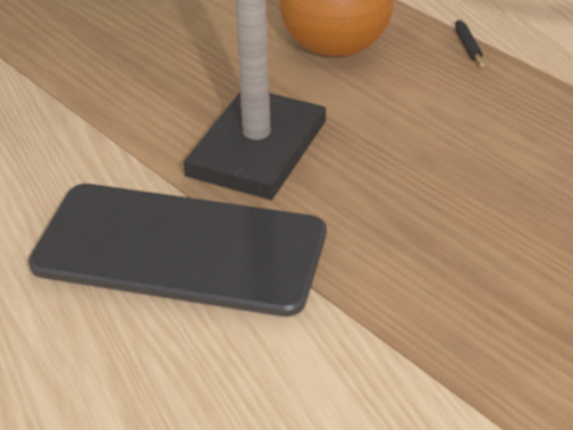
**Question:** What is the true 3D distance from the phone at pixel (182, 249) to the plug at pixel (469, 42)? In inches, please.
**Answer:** Approx. 10.4 in.

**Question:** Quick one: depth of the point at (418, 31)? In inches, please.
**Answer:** Approx. 28.0 in.

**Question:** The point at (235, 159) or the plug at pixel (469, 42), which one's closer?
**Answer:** The point at (235, 159).

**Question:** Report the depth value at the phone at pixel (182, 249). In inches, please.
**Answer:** Approx. 21.2 in.

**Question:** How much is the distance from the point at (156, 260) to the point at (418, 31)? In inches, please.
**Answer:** Approx. 11.1 in.

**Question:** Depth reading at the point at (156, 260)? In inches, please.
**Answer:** Approx. 21.0 in.

